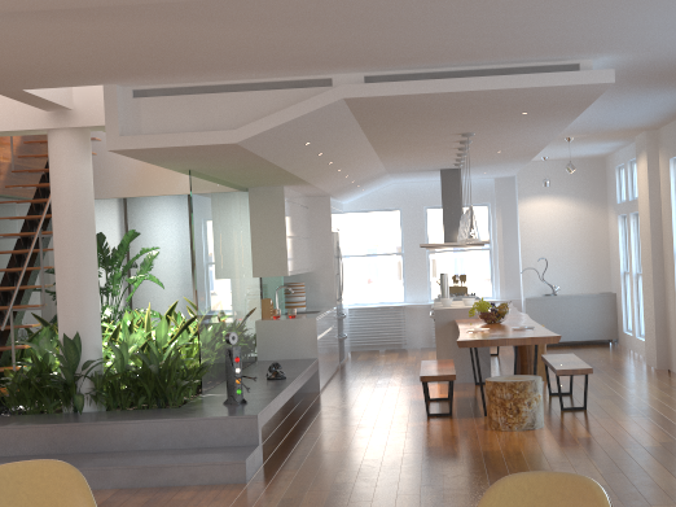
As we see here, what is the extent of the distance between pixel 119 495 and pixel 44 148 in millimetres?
6554

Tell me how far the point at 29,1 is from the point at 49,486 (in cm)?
204

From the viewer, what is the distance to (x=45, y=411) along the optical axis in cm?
937

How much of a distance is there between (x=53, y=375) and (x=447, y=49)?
13.2 feet

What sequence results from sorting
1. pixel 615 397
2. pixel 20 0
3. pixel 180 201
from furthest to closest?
1. pixel 180 201
2. pixel 615 397
3. pixel 20 0

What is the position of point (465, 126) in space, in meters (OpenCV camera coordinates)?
(1.09, -1.09, 9.81)

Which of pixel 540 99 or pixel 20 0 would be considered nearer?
pixel 20 0

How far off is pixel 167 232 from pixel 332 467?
5.93 meters

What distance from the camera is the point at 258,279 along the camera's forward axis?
514 inches

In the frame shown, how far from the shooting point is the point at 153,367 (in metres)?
8.88

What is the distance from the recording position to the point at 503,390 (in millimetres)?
9159

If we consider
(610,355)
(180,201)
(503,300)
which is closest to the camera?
(180,201)

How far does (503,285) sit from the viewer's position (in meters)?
17.4

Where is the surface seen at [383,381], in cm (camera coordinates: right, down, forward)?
(53, 148, 1320)

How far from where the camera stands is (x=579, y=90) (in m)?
7.83

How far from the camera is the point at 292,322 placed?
12.6 meters

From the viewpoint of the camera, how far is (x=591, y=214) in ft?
55.1

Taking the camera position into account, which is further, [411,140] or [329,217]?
[329,217]

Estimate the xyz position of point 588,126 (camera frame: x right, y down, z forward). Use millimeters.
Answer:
(2655, -1344, 12092)

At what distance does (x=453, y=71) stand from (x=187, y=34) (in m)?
2.24

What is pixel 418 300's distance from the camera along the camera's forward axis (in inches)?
691

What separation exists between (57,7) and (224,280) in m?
6.06
